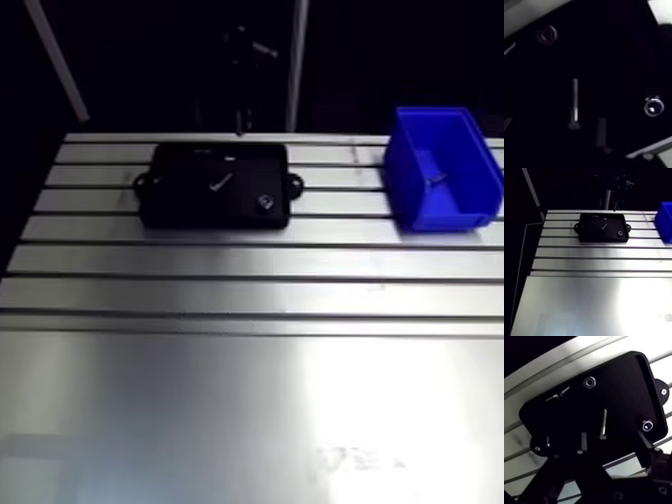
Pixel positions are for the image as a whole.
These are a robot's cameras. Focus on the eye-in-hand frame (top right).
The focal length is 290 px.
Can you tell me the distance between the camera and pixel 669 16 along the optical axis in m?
0.234

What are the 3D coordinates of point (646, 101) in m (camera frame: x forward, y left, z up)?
(0.251, -0.052, -0.016)

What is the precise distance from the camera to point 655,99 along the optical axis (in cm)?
24.9

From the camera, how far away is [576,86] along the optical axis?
0.823 ft

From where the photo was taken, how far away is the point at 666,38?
0.764 feet

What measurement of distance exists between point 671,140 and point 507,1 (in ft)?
0.686

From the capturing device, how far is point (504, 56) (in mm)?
243

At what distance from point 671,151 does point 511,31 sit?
20.2 cm

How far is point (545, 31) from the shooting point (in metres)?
0.239

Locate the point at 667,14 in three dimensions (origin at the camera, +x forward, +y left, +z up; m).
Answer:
(0.234, -0.067, 0.060)

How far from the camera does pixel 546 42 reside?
24.2cm

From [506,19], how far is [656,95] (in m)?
0.150

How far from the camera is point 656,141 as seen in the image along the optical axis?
264 mm

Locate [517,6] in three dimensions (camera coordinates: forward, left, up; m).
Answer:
(0.237, 0.062, 0.067)

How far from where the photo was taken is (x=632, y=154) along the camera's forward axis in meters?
0.289
